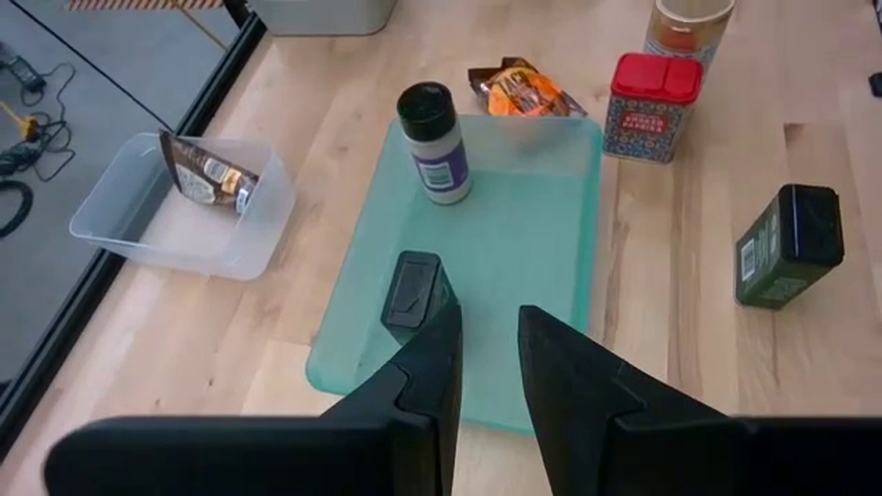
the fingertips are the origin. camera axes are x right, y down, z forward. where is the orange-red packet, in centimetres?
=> [6.4, -18.7, 35.3]
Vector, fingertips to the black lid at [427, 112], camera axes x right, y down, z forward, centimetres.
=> [-2.3, -12.5, 23.0]
